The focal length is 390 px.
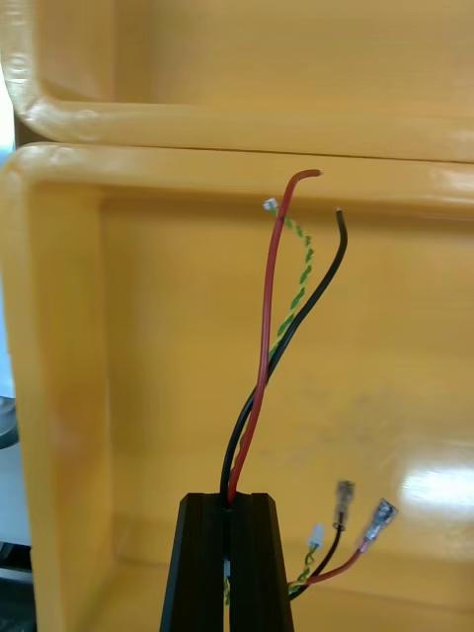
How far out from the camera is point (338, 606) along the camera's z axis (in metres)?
0.28

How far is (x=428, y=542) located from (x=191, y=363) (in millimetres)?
205

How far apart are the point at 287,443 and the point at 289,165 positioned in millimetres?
177

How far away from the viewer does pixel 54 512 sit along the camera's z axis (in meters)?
0.21

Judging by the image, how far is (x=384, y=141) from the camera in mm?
145

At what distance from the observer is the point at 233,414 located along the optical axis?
25.2cm

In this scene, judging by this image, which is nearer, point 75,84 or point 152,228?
point 75,84

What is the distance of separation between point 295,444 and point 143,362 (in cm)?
11.2

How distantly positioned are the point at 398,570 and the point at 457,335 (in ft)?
0.58

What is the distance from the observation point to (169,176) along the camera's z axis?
0.15 metres

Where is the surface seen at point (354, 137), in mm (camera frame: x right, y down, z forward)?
(47, -67, 146)

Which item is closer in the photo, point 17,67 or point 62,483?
point 17,67

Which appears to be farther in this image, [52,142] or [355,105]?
[355,105]

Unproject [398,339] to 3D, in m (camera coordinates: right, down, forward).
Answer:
(0.100, 0.014, 0.229)

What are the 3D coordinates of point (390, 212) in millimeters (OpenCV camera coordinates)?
(88, -56, 210)

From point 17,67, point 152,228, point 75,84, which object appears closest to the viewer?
point 17,67

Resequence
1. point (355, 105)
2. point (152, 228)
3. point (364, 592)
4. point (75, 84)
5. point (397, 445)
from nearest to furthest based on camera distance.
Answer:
point (75, 84) < point (355, 105) < point (152, 228) < point (397, 445) < point (364, 592)

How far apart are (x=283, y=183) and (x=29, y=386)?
15.0 cm

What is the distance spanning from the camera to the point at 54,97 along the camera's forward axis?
152 millimetres

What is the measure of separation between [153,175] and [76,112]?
0.04 metres

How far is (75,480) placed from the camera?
22.8cm

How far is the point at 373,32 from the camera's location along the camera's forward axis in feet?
0.62

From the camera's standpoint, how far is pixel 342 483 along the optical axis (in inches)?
10.16
